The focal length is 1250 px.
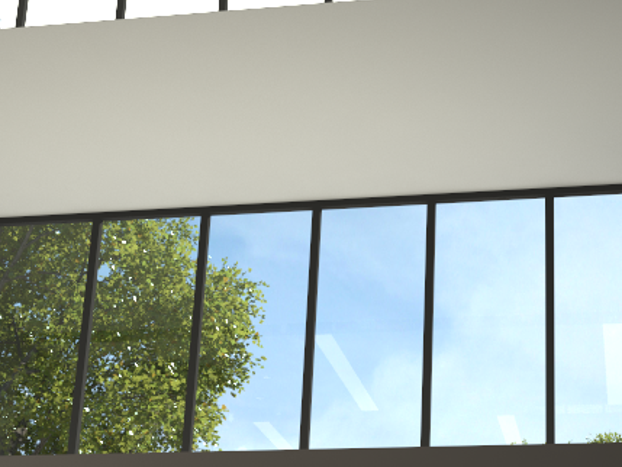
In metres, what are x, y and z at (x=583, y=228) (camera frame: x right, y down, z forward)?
(1.95, -0.04, 8.97)

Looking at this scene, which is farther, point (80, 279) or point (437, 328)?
point (80, 279)

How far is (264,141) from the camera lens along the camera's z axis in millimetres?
8857

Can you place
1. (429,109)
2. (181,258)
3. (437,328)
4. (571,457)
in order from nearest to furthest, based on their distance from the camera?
(571,457)
(429,109)
(437,328)
(181,258)

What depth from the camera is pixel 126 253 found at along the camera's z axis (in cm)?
980

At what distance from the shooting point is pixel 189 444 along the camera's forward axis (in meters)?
8.95

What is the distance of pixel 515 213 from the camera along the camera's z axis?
915 centimetres

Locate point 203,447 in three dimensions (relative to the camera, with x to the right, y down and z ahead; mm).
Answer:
(-773, 1526, 8940)

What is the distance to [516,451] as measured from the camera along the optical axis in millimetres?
5993

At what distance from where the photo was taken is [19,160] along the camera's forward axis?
30.6 ft

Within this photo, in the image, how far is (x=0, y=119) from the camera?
8.85m

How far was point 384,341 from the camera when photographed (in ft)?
29.4

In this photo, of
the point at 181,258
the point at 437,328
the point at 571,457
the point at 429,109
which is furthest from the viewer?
the point at 181,258

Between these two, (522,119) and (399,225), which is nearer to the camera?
(522,119)

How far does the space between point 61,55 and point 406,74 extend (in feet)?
6.93

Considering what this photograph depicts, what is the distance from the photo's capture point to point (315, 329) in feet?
30.0

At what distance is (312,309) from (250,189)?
1024 mm

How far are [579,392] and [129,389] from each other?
10.8 feet

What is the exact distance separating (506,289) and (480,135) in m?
1.12

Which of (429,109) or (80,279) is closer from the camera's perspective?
(429,109)

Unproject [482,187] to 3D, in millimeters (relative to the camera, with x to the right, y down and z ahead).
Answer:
(1248, -327, 9222)

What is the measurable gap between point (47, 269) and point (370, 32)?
11.8 ft

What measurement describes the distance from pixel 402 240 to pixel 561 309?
1.31 meters
